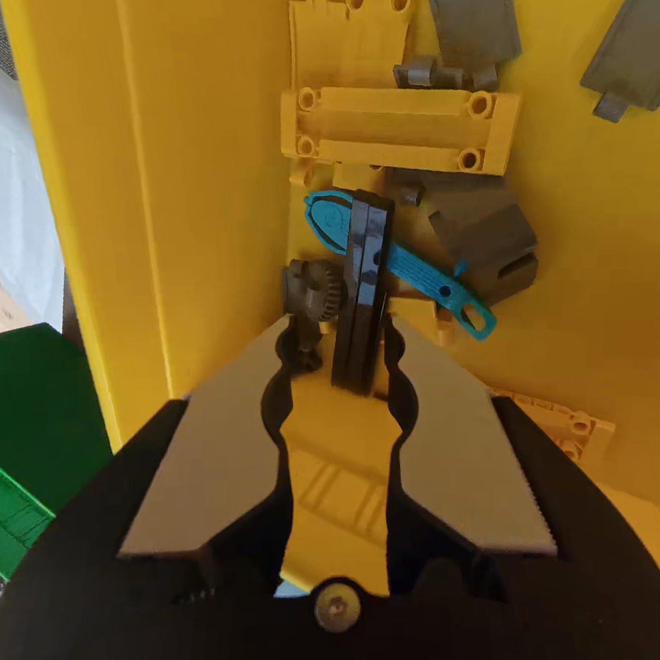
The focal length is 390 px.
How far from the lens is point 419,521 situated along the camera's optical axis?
0.219 ft

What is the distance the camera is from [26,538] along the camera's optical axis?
1.215 ft

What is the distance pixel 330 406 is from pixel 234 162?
12.0cm

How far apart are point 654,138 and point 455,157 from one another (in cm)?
6.1

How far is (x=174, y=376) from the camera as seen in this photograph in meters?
0.163

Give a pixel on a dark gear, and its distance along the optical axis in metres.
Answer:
(311, 292), 0.174 metres

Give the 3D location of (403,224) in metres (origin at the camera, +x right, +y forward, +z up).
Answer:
(0.032, 0.171, 0.044)

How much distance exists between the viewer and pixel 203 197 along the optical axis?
0.149m

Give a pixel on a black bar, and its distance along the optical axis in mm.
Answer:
[361,292], 174 mm

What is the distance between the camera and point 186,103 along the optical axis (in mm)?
133

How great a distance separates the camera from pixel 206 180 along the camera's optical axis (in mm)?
148

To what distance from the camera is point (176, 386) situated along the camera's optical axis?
0.543 feet

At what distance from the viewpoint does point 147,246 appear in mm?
138

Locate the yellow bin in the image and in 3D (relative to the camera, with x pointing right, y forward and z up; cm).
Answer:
(195, 146), at (-4.5, 14.0, 6.1)

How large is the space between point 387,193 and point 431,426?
4.42 inches

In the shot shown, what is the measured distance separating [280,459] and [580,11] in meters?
0.157

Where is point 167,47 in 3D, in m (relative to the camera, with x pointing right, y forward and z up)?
(-0.047, 0.123, 0.081)
